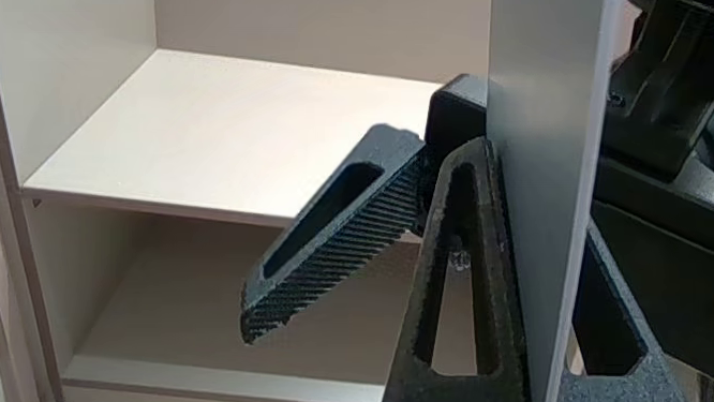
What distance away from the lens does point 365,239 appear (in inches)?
7.32

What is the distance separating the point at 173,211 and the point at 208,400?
1.166ft

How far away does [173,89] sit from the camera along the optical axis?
3.918ft

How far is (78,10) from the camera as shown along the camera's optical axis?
1.007m

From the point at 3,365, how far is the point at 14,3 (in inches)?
18.35

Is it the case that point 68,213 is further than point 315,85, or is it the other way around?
point 315,85

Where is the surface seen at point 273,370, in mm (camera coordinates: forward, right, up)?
(1199, -136, -284)

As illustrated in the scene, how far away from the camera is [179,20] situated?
4.217 ft

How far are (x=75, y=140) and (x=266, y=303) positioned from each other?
941 millimetres

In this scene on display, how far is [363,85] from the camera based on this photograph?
4.254 ft

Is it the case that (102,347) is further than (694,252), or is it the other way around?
(102,347)

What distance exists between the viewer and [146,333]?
121.2cm

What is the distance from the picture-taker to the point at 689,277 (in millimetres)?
194

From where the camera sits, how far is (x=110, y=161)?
100.6 cm

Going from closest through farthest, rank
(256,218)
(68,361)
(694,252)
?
(694,252)
(256,218)
(68,361)

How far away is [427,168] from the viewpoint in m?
0.195

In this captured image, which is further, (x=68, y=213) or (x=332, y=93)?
(x=332, y=93)

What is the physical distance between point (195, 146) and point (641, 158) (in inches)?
36.59

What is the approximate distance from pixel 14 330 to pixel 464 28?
845 millimetres

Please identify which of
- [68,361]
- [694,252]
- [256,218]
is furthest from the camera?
[68,361]

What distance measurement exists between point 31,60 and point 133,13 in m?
0.358

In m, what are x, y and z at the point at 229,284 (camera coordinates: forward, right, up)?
(1.331, -0.231, -0.154)

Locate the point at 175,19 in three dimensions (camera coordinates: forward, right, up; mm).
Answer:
(1284, -321, 326)
